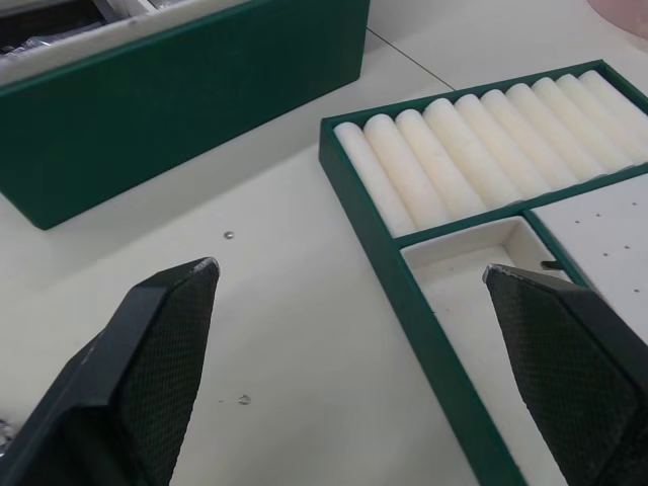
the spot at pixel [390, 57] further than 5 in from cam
yes
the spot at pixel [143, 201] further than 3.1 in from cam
yes
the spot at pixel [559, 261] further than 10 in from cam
no
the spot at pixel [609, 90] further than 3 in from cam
yes
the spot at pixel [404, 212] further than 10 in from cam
no
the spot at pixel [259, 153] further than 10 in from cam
no
